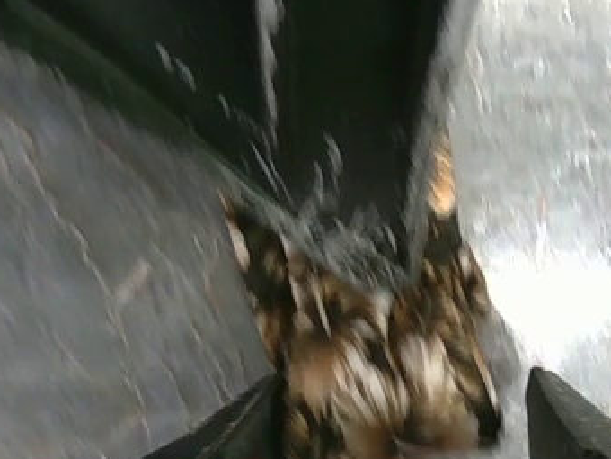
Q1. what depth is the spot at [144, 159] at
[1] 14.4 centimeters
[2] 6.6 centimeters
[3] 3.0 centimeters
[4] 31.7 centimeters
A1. 1

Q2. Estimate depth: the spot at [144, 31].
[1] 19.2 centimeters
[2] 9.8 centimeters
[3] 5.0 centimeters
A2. 2

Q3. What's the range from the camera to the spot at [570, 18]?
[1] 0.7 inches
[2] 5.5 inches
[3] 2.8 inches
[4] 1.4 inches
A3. 2

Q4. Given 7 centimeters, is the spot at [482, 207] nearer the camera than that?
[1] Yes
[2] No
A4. 2

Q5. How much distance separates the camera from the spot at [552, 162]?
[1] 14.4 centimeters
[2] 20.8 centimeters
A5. 1

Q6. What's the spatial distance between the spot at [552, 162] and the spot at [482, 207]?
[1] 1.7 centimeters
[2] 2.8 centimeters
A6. 1

